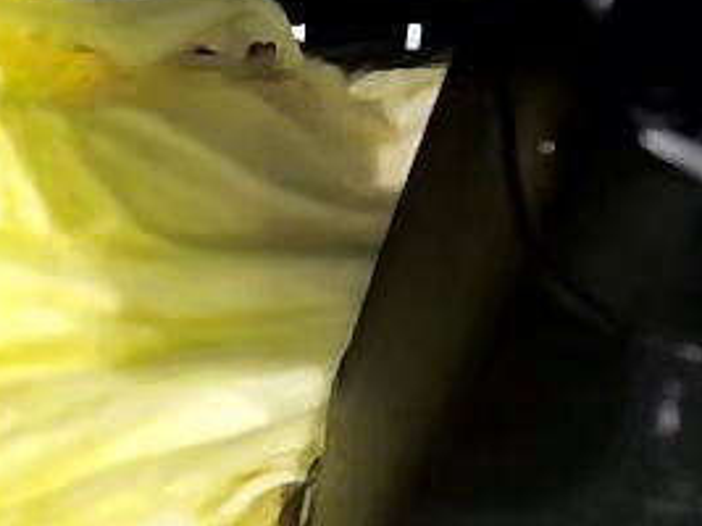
Depth estimate for the surface at [287, 472], please.
Options: 14.4 cm | 9.1 cm | 22.7 cm
-> 9.1 cm
Range to the surface at [219, 519]?
Options: 8.9 cm | 18.9 cm
-> 8.9 cm
For this image, is the surface at [195, 169] less than 19 cm away from the camera?
Options: No | Yes
-> Yes
What's the camera depth reading for the surface at [3, 95]?
Options: 16.1 cm | 8.1 cm | 4.1 cm | 2.0 cm
-> 8.1 cm
How far is the surface at [571, 280] from where the picture was taken?
Options: 1.1 cm | 2.1 cm | 4.1 cm
-> 4.1 cm
quick q: the surface at [159, 511] under 20 cm from the cam?
Options: Yes | No
-> Yes
